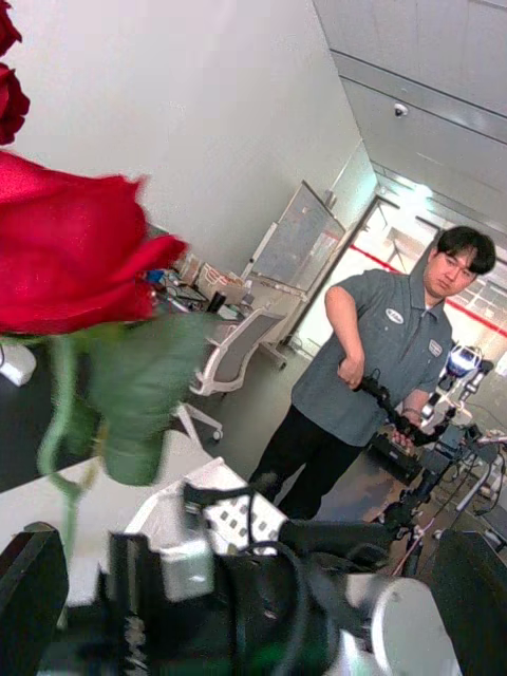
* **the surface at (x=488, y=226) depth from viewpoint:** 482 centimeters.
* **camera-to-surface at (x=228, y=410) distance:** 336 centimeters.
* **the surface at (x=195, y=166) distance from lens:** 277 centimeters.
* **depth margin the surface at (x=270, y=265) over the surface at (x=55, y=112):** 243 centimeters.
* **the surface at (x=261, y=43) depth value:** 263 centimeters.
* **the surface at (x=410, y=19) camera depth:** 246 centimeters.
